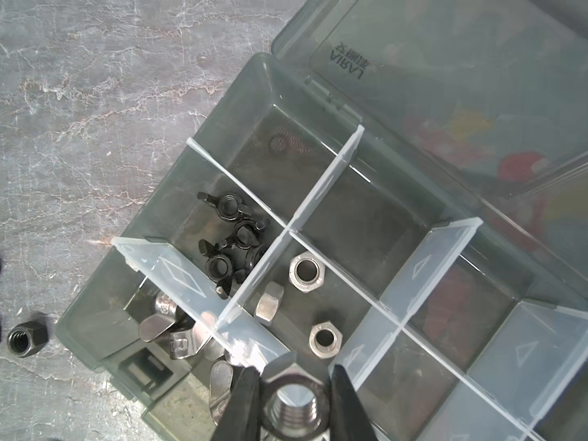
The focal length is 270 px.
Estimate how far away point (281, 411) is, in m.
0.074
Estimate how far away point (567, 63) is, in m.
0.188
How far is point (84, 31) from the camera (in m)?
0.221
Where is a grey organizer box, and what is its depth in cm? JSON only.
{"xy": [349, 195], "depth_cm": 19.4}
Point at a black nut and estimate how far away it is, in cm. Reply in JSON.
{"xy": [26, 340], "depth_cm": 20.7}
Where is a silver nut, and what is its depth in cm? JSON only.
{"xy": [306, 268], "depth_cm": 19.2}
